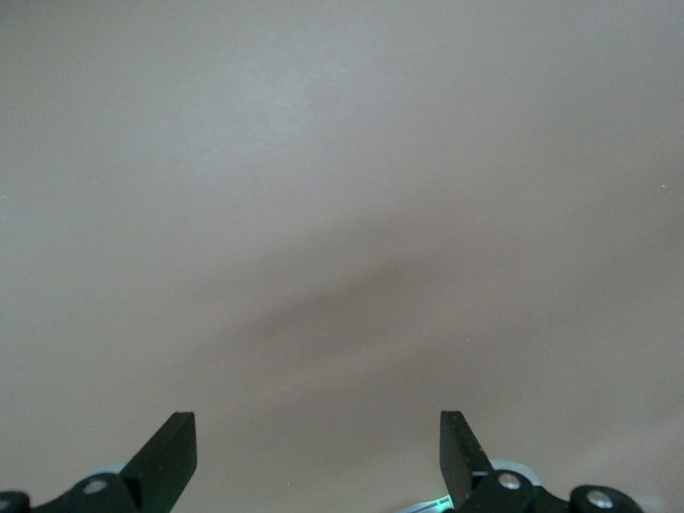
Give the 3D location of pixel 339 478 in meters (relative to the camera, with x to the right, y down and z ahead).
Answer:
(-0.009, 0.328, 0.621)

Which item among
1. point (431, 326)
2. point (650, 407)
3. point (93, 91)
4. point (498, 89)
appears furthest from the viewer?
point (650, 407)

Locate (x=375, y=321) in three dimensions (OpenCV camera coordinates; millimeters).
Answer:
(42, 82, 568)

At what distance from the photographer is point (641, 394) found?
0.64 meters

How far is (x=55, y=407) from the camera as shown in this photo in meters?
0.55

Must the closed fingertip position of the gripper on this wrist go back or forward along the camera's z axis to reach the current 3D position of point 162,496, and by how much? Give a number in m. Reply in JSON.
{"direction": "back", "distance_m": 0.039}

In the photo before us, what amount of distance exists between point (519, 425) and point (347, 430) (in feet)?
0.87

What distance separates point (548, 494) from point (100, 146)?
21.51 inches

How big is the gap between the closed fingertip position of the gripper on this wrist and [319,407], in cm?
45.2

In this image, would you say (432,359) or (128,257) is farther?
(432,359)

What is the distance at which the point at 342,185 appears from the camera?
1.711ft

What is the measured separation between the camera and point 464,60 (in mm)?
500

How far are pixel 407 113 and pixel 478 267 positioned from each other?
0.735ft

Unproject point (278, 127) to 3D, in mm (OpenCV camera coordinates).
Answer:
(-81, -161, 499)

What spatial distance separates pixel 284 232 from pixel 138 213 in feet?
0.59

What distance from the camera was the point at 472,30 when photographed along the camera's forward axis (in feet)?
1.62

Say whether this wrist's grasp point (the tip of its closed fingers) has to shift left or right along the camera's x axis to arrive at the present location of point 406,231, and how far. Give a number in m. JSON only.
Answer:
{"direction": "right", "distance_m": 0.091}

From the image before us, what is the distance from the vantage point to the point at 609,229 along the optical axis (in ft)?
1.87

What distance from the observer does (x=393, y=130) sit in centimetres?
51.2

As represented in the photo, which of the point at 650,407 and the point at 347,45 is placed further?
the point at 650,407

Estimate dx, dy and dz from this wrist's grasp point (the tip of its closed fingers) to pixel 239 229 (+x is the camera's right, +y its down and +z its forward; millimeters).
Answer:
(-122, -102, 358)

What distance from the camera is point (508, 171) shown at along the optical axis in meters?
0.54

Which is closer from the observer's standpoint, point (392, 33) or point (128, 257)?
point (392, 33)

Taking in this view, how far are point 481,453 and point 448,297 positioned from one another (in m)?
0.46

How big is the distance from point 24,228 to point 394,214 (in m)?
0.46

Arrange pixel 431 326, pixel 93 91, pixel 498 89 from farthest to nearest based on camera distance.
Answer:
1. pixel 431 326
2. pixel 498 89
3. pixel 93 91

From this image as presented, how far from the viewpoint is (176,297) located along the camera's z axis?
53.5 centimetres
